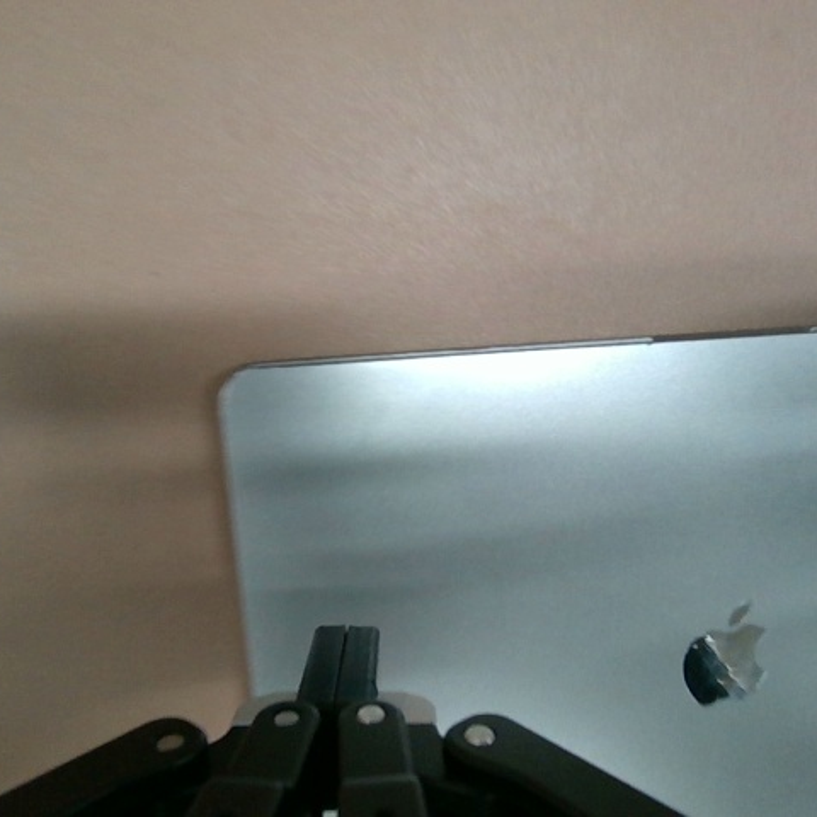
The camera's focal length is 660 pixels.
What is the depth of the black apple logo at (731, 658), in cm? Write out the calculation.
Actual span ≈ 2.9 cm
Edges: (686, 686), (757, 643)
Apparent span = √((757 − 686)² + (686 − 643)²) = 83 px
Distance from the camera = focal length × actual span ÷ apparent span = 660 × 2.9 ÷ 83 = 23.1 cm
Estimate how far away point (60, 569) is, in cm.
18.6
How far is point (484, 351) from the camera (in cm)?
18.9
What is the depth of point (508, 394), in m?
0.190
